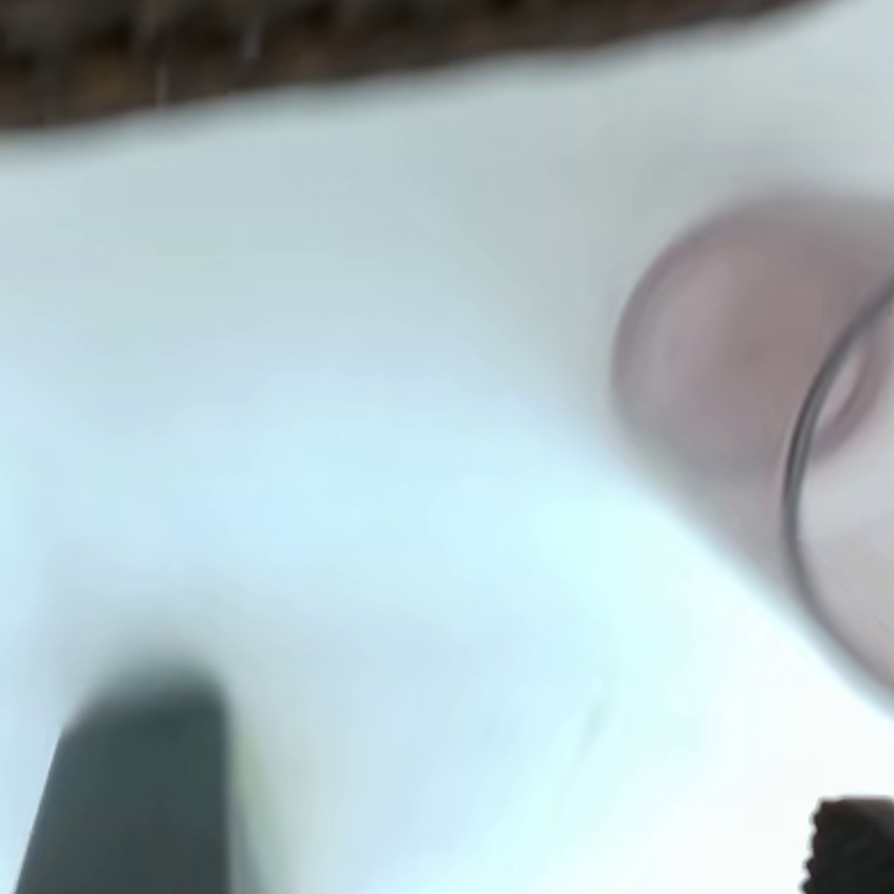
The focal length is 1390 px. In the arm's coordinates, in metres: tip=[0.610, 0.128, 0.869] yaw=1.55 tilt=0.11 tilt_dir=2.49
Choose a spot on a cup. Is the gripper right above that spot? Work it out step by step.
Cup: pixel (858, 452)
Where the gripper would land: (277, 444)
Offset right in the picture ≈ 0.107 m
Offset up in the picture ≈ -0.004 m
Picture right, in the arm's axes = (cos(yaw), sin(yaw)) = (cos(1.55), sin(1.55)) = (0.021, 1.000)
Picture up, in the arm's axes = (-sin(yaw), cos(yaw)) = (-1.000, 0.021)
Move = offset right * picture right + offset up * picture up = 0.107 * (0.021, 1.000) + (-0.004) * (-1.000, 0.021) = (0.006, 0.107) m
Goal = tip + move = (0.610, 0.128) + (0.006, 0.107) = (0.616, 0.235) m
Length of the move = sqrt(0.006^2 + 0.107^2) = 0.107 m
Lined up (within 0.02 m)? 0.107 >= 0.02, so no
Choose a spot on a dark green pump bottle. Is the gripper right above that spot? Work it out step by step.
Dark green pump bottle: pixel (141, 872)
Where the gripper would land: (277, 444)
Offset right in the picture ≈ -0.023 m
Offset up in the picture ≈ -0.039 m
Picture right, in the arm's axes = (cos(yaw), sin(yaw)) = (cos(1.55), sin(1.55)) = (0.021, 1.000)
Picture up, in the arm's axes = (-sin(yaw), cos(yaw)) = (-1.000, 0.021)
Move = offset right * picture right + offset up * picture up = -0.023 * (0.021, 1.000) + (-0.039) * (-1.000, 0.021) = (0.039, -0.024) m
Goal = tip + move = (0.610, 0.128) + (0.039, -0.024) = (0.649, 0.104) m
Length of the move = sqrt(0.039^2 + (-0.024)^2) = 0.046 m
Lined up (within 0.02 m)? 0.046 >= 0.02, so no
